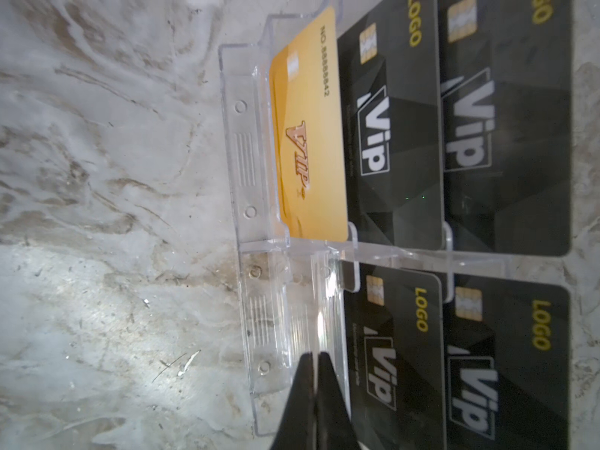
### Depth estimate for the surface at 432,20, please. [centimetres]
7.6 centimetres

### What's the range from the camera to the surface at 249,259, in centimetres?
16.7 centimetres

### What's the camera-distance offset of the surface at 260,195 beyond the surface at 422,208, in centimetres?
8.0 centimetres

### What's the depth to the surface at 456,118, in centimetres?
8.6 centimetres

